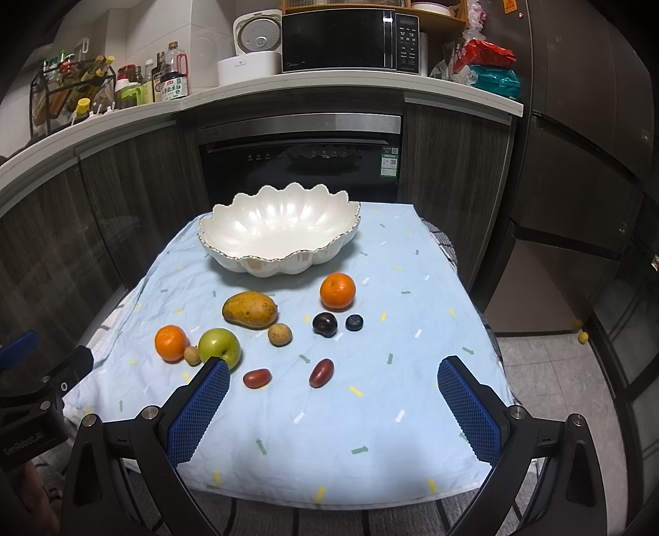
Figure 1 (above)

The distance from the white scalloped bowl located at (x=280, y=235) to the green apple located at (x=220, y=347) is 286 mm.
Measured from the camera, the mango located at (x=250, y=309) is 291 mm away.
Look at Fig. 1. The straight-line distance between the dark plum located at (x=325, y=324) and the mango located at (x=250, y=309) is 91 mm.
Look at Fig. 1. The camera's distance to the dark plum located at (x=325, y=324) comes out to 288 mm.
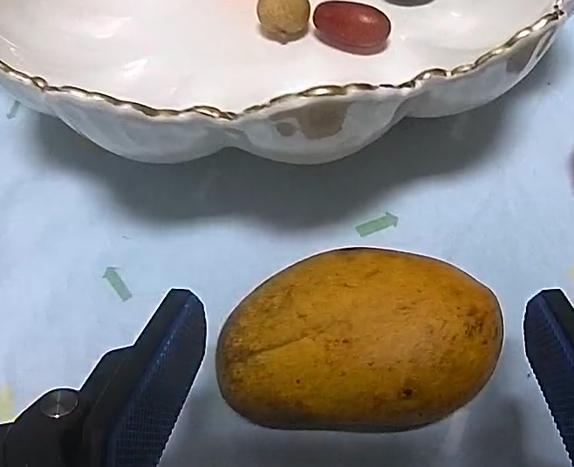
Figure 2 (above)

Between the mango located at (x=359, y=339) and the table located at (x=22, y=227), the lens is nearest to the mango.
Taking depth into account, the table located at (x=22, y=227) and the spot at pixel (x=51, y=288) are 33 mm apart.
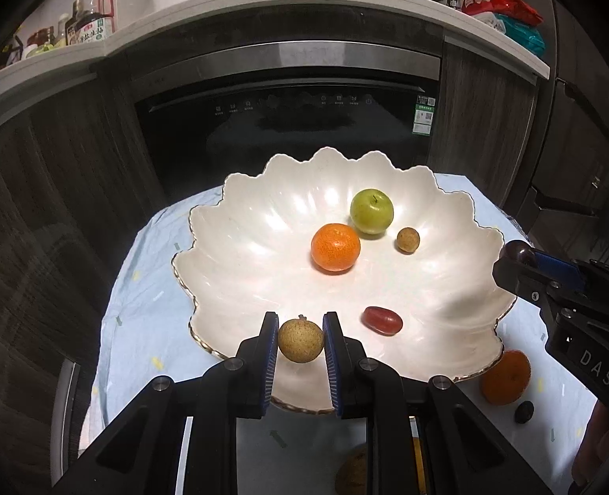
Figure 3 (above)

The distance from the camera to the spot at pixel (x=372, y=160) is 277 mm.
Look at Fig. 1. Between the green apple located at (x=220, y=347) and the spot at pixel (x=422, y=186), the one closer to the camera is the green apple located at (x=220, y=347).
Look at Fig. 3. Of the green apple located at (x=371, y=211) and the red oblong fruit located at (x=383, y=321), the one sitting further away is the green apple.
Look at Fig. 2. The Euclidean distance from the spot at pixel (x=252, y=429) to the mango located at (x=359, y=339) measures 47 mm.
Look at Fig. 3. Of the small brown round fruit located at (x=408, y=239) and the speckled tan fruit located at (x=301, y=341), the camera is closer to the speckled tan fruit.
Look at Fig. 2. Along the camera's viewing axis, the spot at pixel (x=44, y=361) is 164 mm out.
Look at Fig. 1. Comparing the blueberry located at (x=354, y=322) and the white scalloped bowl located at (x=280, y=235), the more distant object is the white scalloped bowl.
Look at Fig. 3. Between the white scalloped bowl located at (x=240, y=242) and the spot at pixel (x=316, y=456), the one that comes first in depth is the spot at pixel (x=316, y=456).
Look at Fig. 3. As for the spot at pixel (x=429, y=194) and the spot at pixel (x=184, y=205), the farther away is the spot at pixel (x=184, y=205).
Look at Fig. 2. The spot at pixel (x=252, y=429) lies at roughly 146 mm from the camera.
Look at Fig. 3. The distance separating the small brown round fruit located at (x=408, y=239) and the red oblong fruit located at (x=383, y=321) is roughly 96 mm.
